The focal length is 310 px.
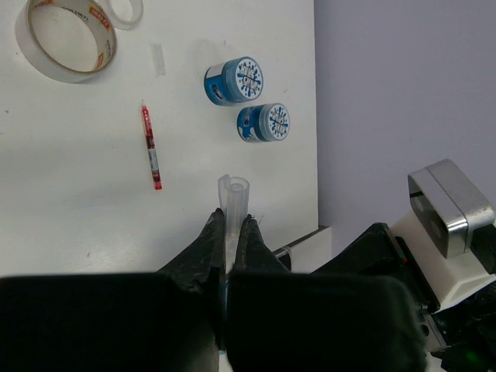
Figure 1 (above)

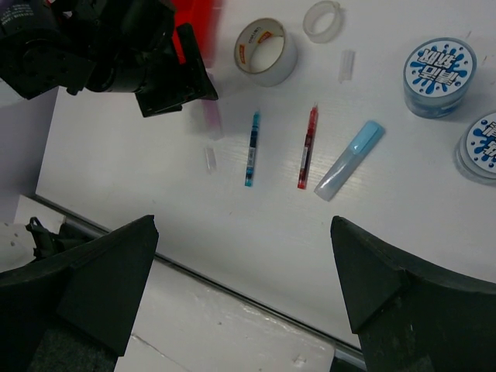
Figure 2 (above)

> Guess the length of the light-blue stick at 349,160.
11.8 cm
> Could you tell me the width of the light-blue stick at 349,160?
2.5 cm
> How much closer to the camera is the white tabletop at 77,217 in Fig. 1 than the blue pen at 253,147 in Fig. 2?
10.7 cm
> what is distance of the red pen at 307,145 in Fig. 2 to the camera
42.4 cm
